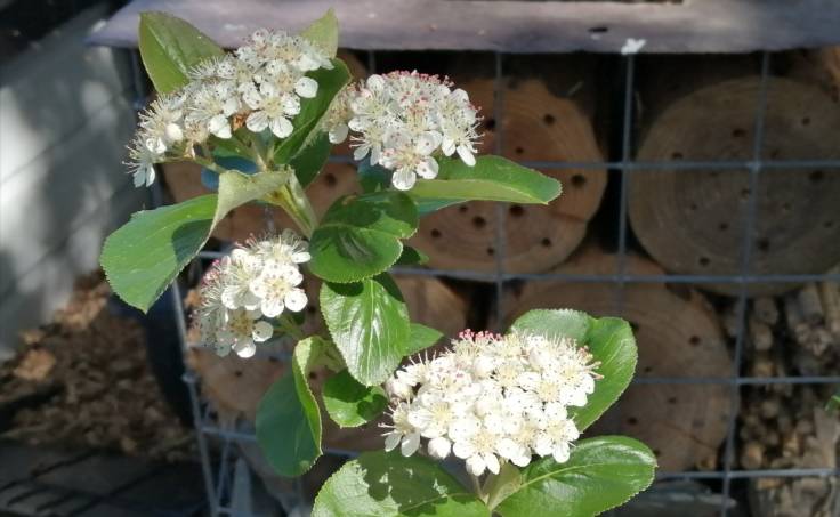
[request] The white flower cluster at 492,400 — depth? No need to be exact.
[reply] approximately 46 cm
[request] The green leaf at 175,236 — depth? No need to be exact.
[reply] approximately 47 cm
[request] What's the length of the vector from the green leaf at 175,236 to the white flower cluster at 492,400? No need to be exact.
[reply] approximately 10 cm
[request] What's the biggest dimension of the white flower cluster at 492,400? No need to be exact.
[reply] approximately 6 cm
